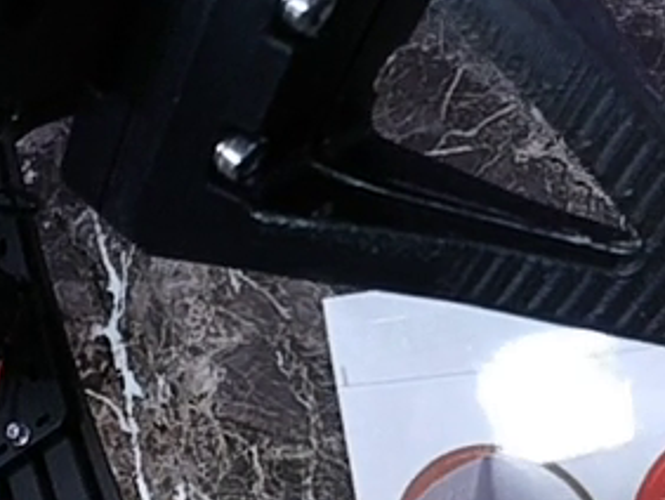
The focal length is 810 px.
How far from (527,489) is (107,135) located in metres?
0.072

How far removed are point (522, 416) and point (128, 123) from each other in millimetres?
63

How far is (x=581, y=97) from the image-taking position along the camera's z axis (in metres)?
0.084

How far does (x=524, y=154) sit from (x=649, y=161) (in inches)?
12.96

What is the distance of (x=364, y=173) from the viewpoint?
4.49 inches

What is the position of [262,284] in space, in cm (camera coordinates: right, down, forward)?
(-3.7, 1.8, 43.5)

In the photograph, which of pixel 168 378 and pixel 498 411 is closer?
pixel 498 411

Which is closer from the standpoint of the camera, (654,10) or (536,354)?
(536,354)

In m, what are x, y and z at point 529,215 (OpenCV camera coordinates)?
(0.026, -0.004, 0.106)

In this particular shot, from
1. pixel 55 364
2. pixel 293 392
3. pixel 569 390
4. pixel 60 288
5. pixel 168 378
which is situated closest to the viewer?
pixel 569 390

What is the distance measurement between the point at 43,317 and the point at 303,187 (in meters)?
0.417

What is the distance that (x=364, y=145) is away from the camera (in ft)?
0.399

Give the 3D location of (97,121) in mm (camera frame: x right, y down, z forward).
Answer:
(-31, -17, 103)

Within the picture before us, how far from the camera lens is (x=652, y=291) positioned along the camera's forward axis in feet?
0.307

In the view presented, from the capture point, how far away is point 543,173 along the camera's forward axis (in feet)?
1.304

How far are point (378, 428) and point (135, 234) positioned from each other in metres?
0.041

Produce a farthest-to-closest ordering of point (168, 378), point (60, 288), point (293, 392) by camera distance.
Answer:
point (60, 288)
point (168, 378)
point (293, 392)

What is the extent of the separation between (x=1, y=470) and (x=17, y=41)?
16.26 inches

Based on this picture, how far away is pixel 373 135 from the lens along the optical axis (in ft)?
0.406

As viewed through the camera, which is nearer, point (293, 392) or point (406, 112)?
point (293, 392)

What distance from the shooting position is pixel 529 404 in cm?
10.2

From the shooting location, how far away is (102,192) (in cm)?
10.6

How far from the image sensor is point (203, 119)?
0.096 metres
